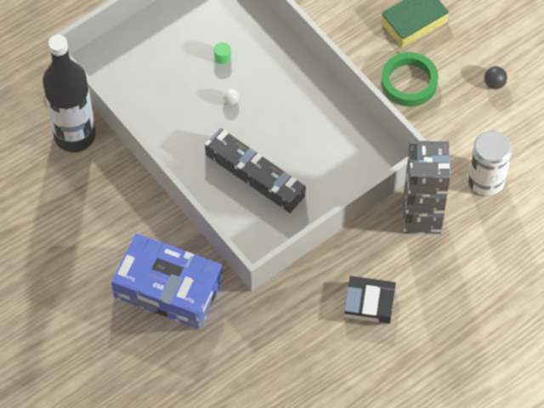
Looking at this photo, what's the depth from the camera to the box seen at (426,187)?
3.21m
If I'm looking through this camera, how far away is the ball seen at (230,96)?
3.46m
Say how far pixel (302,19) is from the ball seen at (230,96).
0.20m
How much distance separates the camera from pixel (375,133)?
3.46m
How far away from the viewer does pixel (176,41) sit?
3.55m
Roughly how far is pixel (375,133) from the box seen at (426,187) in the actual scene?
0.27m
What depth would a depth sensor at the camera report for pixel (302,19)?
3.50m
